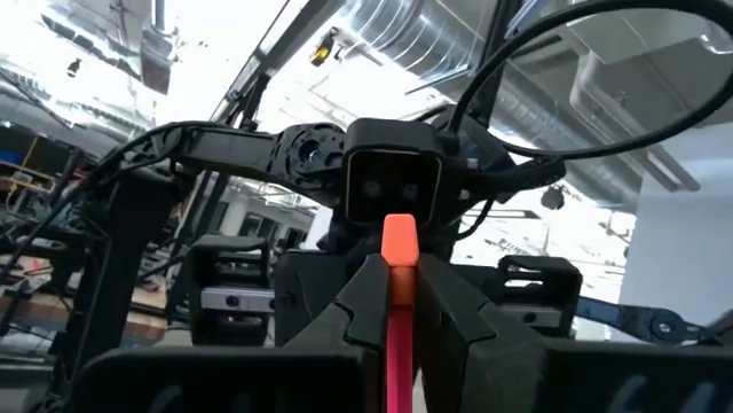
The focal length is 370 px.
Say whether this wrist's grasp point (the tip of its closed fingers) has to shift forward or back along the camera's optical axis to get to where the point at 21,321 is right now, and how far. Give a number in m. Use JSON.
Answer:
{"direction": "forward", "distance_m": 1.027}

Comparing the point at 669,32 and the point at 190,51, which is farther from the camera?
the point at 190,51

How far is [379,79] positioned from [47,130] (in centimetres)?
386.7

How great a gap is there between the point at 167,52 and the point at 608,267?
477.1cm

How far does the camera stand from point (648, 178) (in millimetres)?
3446

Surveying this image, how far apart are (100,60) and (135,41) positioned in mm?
840

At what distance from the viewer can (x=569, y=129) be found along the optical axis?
3126 millimetres

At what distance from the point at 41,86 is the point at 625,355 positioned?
5.717 meters

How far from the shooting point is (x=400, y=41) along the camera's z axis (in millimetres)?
2585

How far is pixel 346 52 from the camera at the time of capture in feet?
10.817

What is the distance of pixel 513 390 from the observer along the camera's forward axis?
0.169 feet

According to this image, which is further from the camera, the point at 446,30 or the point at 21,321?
the point at 446,30

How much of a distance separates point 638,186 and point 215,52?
4265 millimetres

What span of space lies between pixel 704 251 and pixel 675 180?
66.4 cm

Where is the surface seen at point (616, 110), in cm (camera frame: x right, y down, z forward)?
(201.6, -80.8, 298.9)

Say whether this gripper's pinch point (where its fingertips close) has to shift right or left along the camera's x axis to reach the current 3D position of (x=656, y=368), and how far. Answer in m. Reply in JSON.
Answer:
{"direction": "right", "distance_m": 0.019}

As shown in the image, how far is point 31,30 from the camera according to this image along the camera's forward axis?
3.988 metres

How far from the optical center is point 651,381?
3.7cm

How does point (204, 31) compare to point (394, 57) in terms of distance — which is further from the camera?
point (204, 31)

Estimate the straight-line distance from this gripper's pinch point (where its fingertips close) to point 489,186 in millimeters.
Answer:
133

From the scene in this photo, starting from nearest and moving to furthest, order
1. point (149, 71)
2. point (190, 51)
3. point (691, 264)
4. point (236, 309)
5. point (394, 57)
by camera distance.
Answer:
point (236, 309), point (394, 57), point (691, 264), point (190, 51), point (149, 71)

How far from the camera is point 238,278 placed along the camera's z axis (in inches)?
9.06

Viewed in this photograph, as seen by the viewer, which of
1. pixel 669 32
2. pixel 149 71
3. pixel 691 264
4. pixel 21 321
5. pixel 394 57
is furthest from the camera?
pixel 149 71

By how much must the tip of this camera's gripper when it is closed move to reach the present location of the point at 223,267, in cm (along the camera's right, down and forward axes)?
(-10.0, 1.7, 11.9)

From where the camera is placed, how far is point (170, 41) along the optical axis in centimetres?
355.3

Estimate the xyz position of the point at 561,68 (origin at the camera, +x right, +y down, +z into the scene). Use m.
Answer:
(1.564, -1.149, 2.986)

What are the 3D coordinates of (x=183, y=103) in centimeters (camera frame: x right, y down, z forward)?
(-216.8, -124.2, 431.7)
